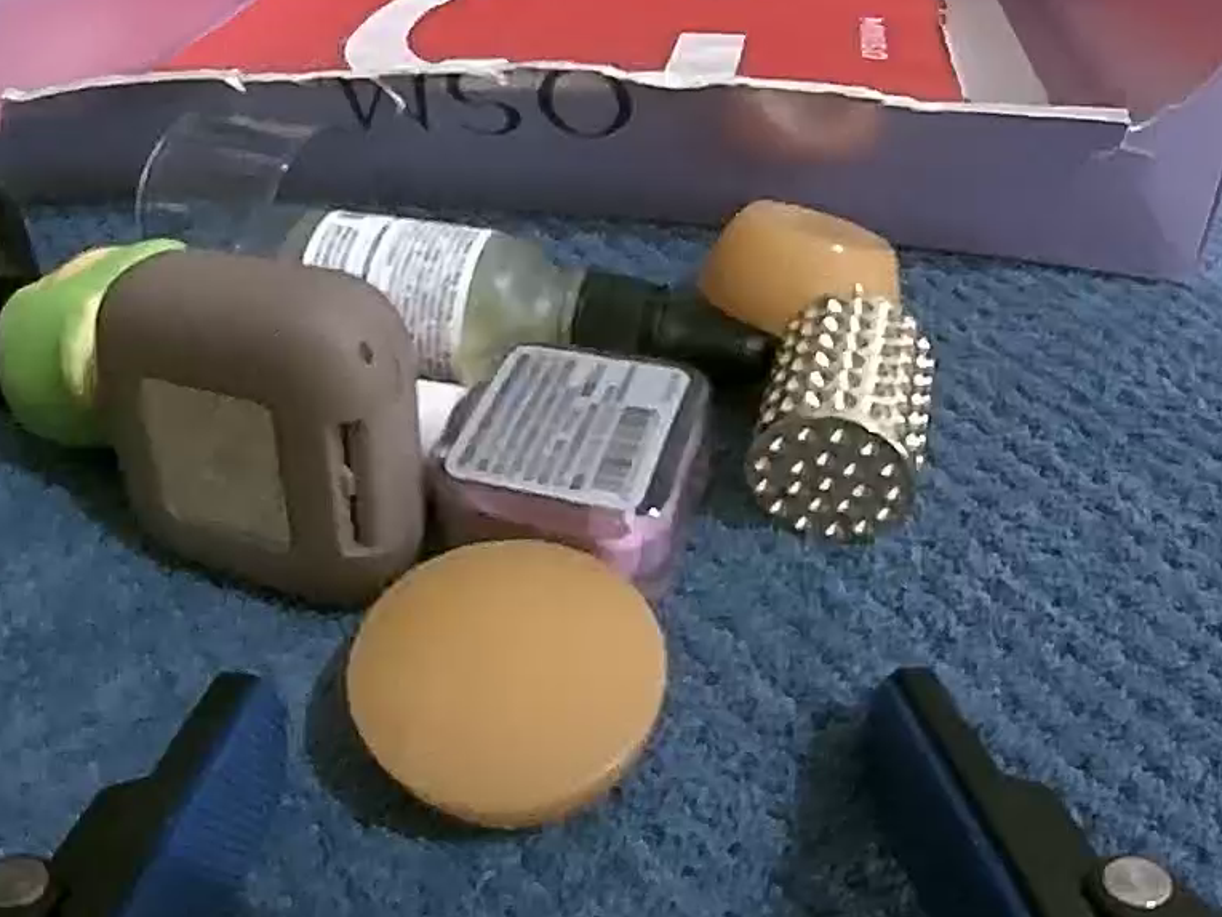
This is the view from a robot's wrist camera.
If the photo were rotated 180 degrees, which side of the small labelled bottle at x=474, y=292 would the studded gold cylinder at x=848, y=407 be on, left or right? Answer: Left.
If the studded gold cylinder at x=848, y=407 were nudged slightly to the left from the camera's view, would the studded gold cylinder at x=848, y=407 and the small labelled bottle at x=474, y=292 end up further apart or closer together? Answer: Closer together.
